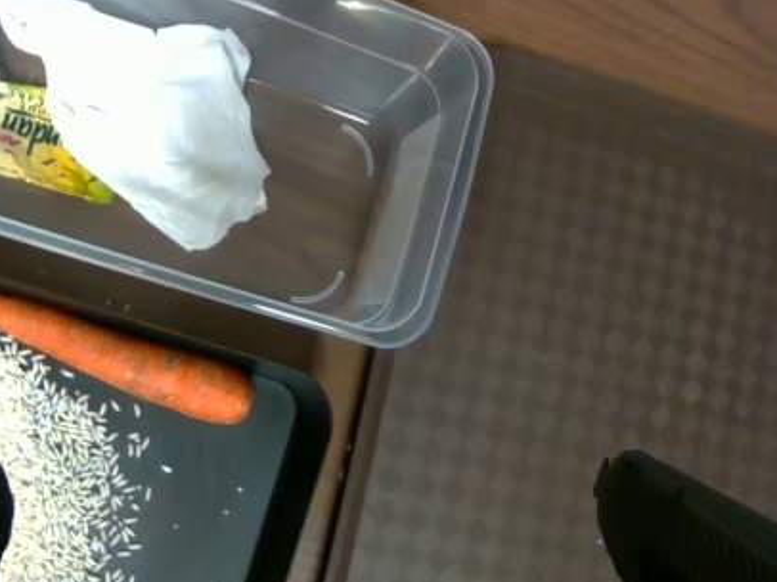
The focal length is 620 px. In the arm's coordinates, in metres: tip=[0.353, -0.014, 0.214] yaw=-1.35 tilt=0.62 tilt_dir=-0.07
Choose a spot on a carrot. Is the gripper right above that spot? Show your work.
Carrot: at (184, 381)
Spot straight below the gripper: (219, 394)
Offset right in the image ~ -0.016 m
Offset up in the image ~ 0.006 m
Image right, in the arm's axes = (cos(yaw), sin(yaw)) = (cos(-1.35), sin(-1.35)) = (0.219, -0.976)
Image up, in the arm's axes = (-sin(yaw), cos(yaw)) = (0.976, 0.219)
Move = offset right * image right + offset up * image up = -0.016 * (0.219, -0.976) + 0.006 * (0.976, 0.219) = (0.002, 0.017) m
Goal = tip + move = (0.353, -0.014) + (0.002, 0.017) = (0.355, 0.003) m
Distance to move = sqrt(0.002**2 + 0.017**2) = 0.017 m
Lined up (within 0.02 m)? 0.017 < 0.02, so yes
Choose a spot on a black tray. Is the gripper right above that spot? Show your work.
Black tray: at (257, 456)
Spot straight below the gripper: (219, 394)
Offset right in the image ~ 0.020 m
Offset up in the image ~ -0.032 m
Image right, in the arm's axes = (cos(yaw), sin(yaw)) = (cos(-1.35), sin(-1.35)) = (0.219, -0.976)
Image up, in the arm's axes = (-sin(yaw), cos(yaw)) = (0.976, 0.219)
Move = offset right * image right + offset up * image up = 0.020 * (0.219, -0.976) + (-0.032) * (0.976, 0.219) = (-0.027, -0.027) m
Goal = tip + move = (0.353, -0.014) + (-0.027, -0.027) = (0.326, -0.041) m
Distance to move = sqrt((-0.027)**2 + (-0.027)**2) = 0.038 m
Lined up (within 0.02 m)? 0.038 >= 0.02, so no
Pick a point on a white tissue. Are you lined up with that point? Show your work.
White tissue: at (152, 113)
Spot straight below the gripper: (219, 394)
Offset right in the image ~ -0.036 m
Offset up in the image ~ 0.129 m
Image right, in the arm's axes = (cos(yaw), sin(yaw)) = (cos(-1.35), sin(-1.35)) = (0.219, -0.976)
Image up, in the arm's axes = (-sin(yaw), cos(yaw)) = (0.976, 0.219)
Move = offset right * image right + offset up * image up = -0.036 * (0.219, -0.976) + 0.129 * (0.976, 0.219) = (0.118, 0.063) m
Goal = tip + move = (0.353, -0.014) + (0.118, 0.063) = (0.471, 0.049) m
Distance to move = sqrt(0.118**2 + 0.063**2) = 0.134 m
Lined up (within 0.02 m)? 0.134 >= 0.02, so no
